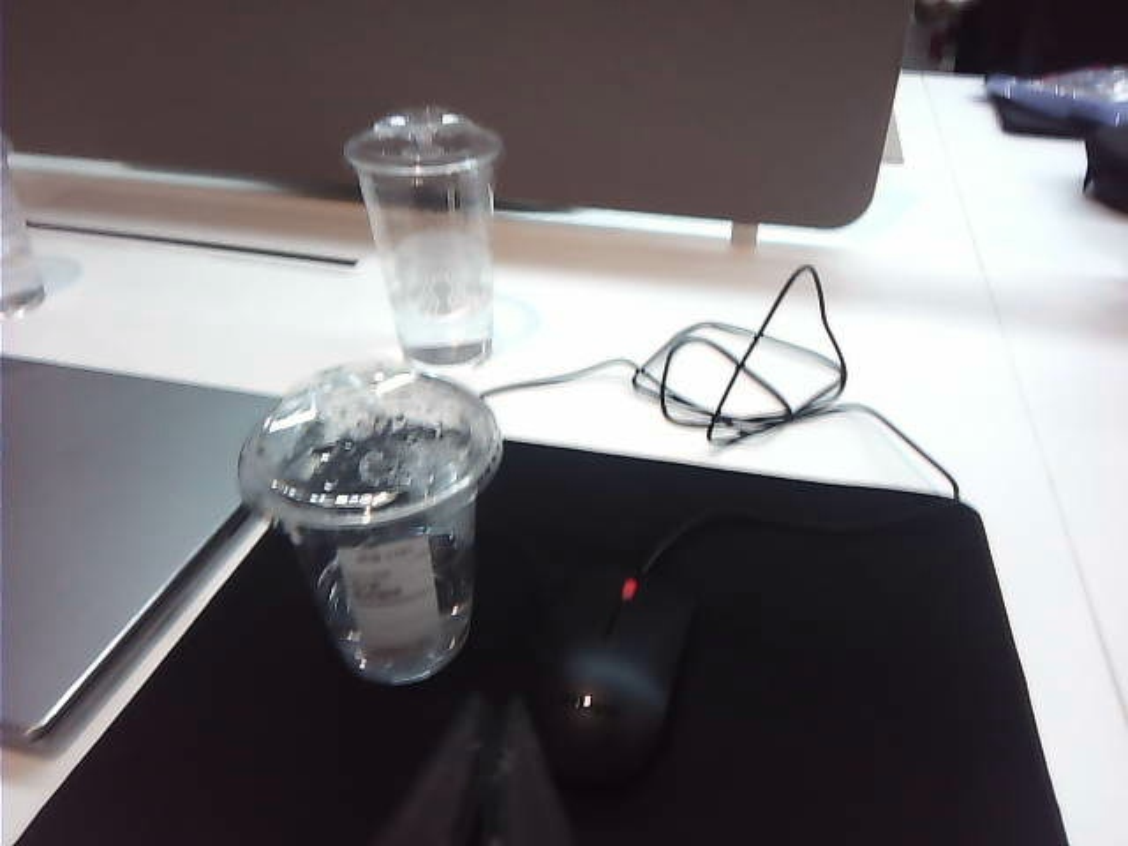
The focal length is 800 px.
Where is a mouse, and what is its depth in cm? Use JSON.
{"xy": [601, 704], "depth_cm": 30.2}
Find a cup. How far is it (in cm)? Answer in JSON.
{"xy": [425, 159], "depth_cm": 46.8}
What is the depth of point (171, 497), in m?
0.416
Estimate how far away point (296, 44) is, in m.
0.715
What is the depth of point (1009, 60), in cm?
282.4
